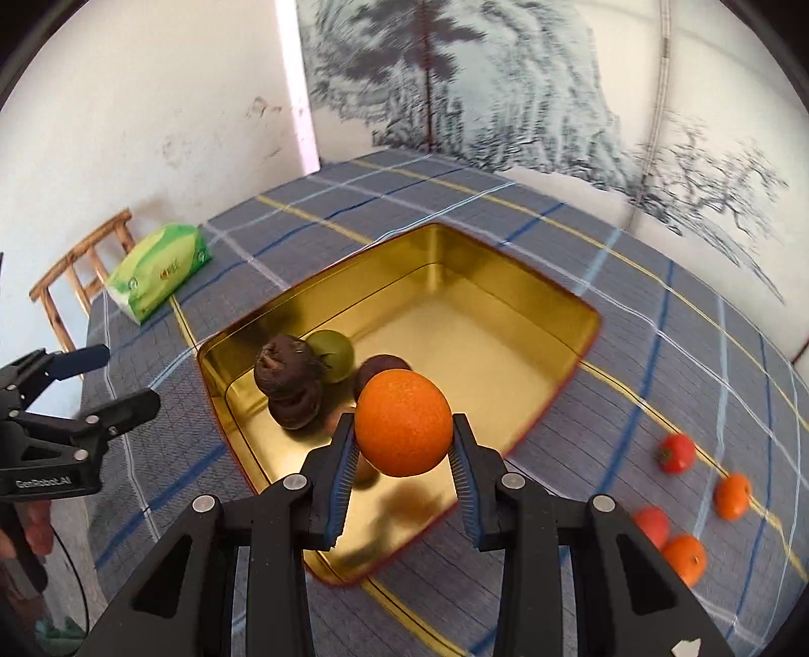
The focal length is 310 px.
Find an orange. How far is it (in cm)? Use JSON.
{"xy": [403, 418], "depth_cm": 9.8}
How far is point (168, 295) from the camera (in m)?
0.300
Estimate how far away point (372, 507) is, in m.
0.163
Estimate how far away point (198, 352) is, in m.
0.178
